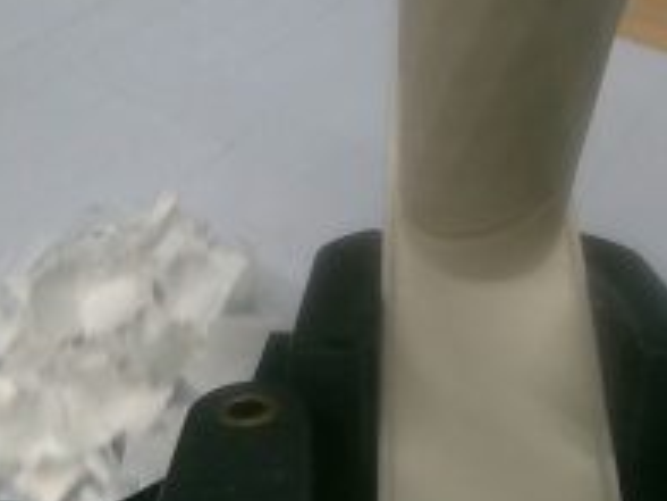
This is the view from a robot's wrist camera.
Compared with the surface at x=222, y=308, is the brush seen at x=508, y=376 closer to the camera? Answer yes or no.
Yes
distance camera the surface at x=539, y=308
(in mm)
Close to 90 millimeters.
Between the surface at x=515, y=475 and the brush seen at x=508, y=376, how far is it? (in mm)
Somewhere around 12 millimeters.
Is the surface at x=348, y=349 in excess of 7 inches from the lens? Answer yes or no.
No
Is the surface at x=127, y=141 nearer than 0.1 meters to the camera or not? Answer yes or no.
No
